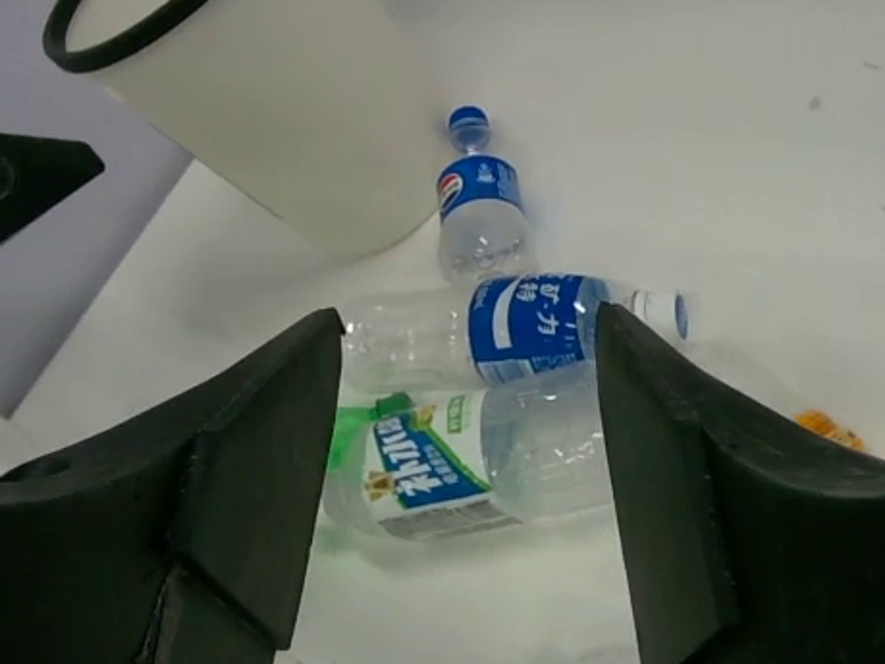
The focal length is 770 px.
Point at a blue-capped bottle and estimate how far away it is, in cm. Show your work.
Pixel: (482, 236)
Edge pixels: (439, 199), (517, 186)
Apparent size = √((517 - 439)² + (199 - 186)²) = 79 px
Actual size ≈ 5.2 cm
Depth = focal length × actual size / apparent size = 770 × 5.2 / 79 = 50.7 cm
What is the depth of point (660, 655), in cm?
9.5
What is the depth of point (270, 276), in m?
0.630
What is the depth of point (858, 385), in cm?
36.8
